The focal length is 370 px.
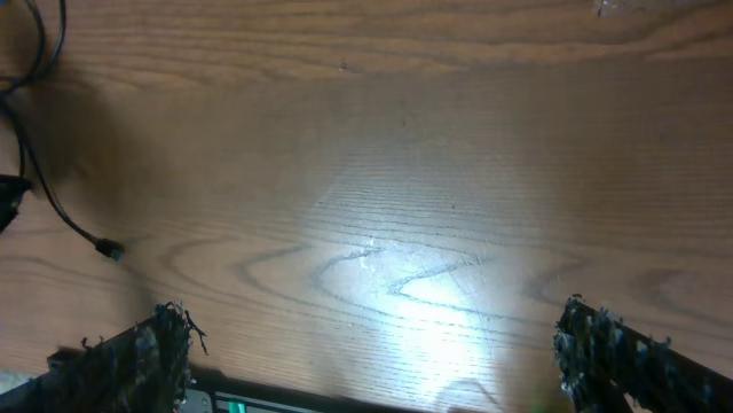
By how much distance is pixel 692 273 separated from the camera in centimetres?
32.8

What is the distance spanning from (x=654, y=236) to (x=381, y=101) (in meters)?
0.28

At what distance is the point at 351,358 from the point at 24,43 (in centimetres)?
56.4

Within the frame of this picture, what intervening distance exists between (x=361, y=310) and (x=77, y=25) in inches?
18.69

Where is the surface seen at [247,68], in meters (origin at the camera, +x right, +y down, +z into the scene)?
(-0.122, -0.145, 0.394)

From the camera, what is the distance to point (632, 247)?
1.104 ft

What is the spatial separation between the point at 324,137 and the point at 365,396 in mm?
313

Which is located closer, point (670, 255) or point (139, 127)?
point (670, 255)

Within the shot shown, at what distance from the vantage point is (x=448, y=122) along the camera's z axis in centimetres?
35.4

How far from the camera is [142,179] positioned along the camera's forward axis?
46.3 centimetres

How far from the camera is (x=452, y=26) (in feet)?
1.10

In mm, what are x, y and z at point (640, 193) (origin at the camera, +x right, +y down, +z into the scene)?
(245, -10, 325)

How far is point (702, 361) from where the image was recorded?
342 mm

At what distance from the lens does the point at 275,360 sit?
1.560ft

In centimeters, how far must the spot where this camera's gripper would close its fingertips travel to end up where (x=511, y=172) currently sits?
29.8

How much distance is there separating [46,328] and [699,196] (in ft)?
2.80

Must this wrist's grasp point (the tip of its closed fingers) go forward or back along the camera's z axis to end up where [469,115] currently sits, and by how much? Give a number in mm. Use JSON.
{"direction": "forward", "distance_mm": 253}

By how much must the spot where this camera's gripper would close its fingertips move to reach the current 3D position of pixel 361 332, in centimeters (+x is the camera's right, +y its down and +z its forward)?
(-0.2, 11.3, 33.7)

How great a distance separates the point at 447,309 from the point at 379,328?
0.08 metres

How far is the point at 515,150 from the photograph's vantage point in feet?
1.13

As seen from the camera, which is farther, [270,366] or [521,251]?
[270,366]

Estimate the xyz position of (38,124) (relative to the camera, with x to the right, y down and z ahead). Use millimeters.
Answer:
(-430, -106, 487)

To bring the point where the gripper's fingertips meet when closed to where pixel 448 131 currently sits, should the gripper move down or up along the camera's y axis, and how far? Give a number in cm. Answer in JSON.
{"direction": "up", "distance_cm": 10.5}

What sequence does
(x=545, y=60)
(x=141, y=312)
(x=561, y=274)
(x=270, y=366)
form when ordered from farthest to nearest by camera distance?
(x=141, y=312) → (x=270, y=366) → (x=561, y=274) → (x=545, y=60)

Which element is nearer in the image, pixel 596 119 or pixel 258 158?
pixel 596 119

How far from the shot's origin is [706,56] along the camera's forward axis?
292 millimetres

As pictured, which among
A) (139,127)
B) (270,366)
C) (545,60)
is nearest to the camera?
(545,60)
